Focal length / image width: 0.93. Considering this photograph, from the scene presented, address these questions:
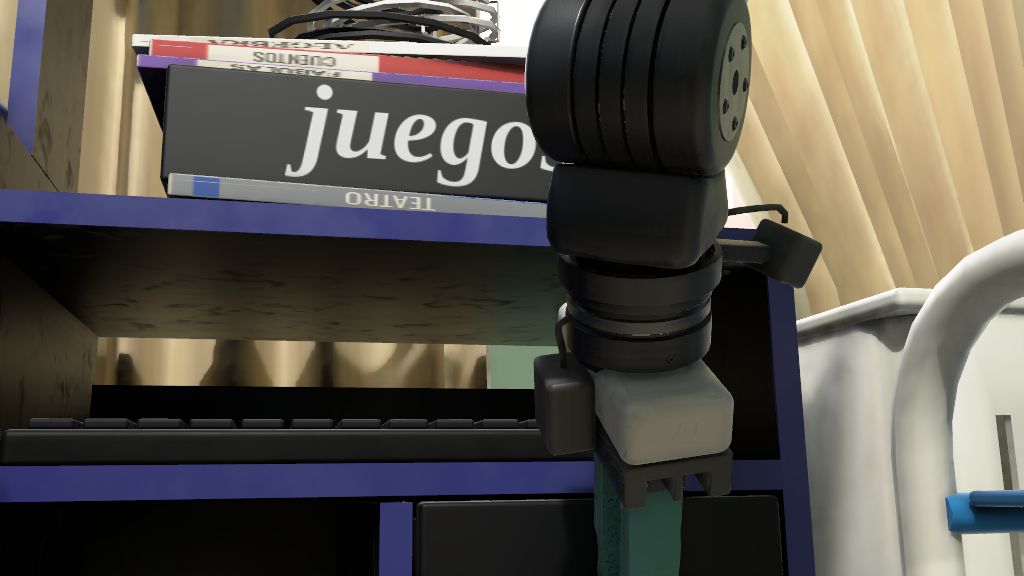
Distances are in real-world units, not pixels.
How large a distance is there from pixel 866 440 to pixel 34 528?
0.58 metres

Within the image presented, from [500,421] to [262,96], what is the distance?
0.806 feet

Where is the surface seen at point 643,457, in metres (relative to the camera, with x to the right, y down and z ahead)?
(0.053, 0.068, 0.381)

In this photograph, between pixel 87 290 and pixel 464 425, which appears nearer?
pixel 464 425

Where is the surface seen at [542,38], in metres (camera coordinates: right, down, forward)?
(0.011, -0.094, 0.359)

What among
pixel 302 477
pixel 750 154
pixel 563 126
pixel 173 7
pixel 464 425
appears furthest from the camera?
pixel 750 154

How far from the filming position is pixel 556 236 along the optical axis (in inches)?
15.24

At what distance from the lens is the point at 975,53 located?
120.2cm

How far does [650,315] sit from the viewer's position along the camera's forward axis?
385mm

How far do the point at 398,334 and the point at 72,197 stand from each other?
15.70 inches

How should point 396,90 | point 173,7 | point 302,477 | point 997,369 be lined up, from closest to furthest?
point 302,477 < point 396,90 < point 997,369 < point 173,7

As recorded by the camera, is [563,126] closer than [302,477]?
Yes

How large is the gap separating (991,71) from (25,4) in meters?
1.08

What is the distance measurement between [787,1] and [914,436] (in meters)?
0.75

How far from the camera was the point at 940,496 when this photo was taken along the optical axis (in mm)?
508

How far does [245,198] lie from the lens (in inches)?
21.88

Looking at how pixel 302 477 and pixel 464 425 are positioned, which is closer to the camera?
pixel 302 477

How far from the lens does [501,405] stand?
0.92 metres

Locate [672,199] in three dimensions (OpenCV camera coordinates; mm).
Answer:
(62, -34, 366)

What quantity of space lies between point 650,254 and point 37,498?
32.1 centimetres

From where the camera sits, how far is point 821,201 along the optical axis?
1.14m

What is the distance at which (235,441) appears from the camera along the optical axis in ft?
1.68

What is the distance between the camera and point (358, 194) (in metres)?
0.58
